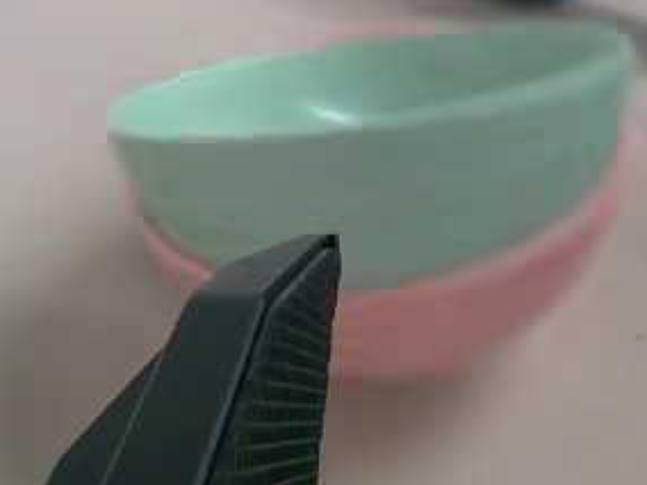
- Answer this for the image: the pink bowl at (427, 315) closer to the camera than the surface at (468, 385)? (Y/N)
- Y
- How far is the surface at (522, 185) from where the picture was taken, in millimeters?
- Close to 189 mm.
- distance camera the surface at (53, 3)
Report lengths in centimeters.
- Somewhere near 44.9 cm.
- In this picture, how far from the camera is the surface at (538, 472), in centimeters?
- Estimated at 22.4 cm.
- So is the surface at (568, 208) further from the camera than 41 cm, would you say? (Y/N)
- N
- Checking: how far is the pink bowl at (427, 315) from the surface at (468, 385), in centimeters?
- The distance is about 5.3 cm.
